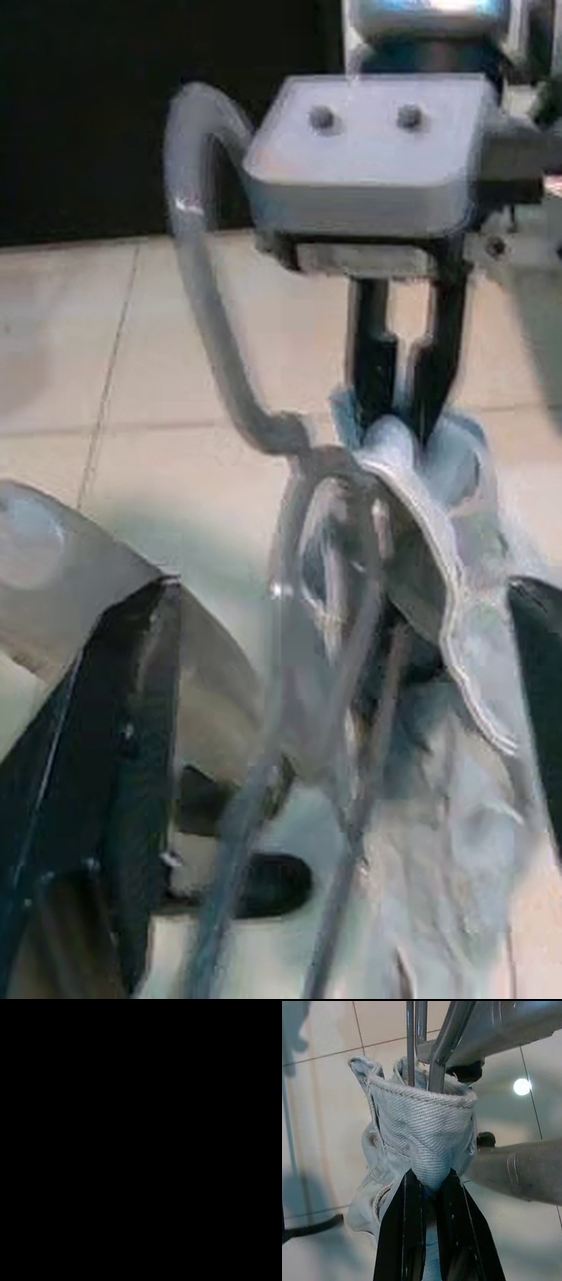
Q1. How far is the pale denim garment @ column 418, row 1138 from me, looking through this camera? Use a full sentence.
A1. From the viewpoint of this photo, the pale denim garment @ column 418, row 1138 is 7.8 centimeters away.

Q2. How much is the distance from pixel column 477, row 1231 to the pale denim garment @ column 418, row 1138? Use a full sentence.
A2. The direct distance between pixel column 477, row 1231 and the pale denim garment @ column 418, row 1138 works out to 3.4 centimeters.

Q3. Nearer to camera: pixel column 514, row 1156, or pixel column 333, row 1188? Use a full sentence.
A3. Between pixel column 514, row 1156 and pixel column 333, row 1188, the one closer to the camera is pixel column 514, row 1156.

Q4. distance from pixel column 529, row 1098 to pixel column 333, row 1188? Use a full sentence.
A4. Pixel column 529, row 1098 and pixel column 333, row 1188 are 74.5 centimeters apart.

Q5. If you measured from the camera, would pixel column 477, row 1231 or pixel column 348, row 1009 be closer? Use a full sentence.
A5. Of pixel column 477, row 1231 and pixel column 348, row 1009, the lower depth value goes to pixel column 477, row 1231.

Q6. At what distance from the camera does pixel column 387, row 1226 appear? Tell me briefly.
A6. Pixel column 387, row 1226 is at a depth of 7.2 centimeters.

Q7. Report the depth value at pixel column 529, row 1098. Use a full sentence.
A7. In this image, the depth of pixel column 529, row 1098 is roughly 81.6 centimeters.

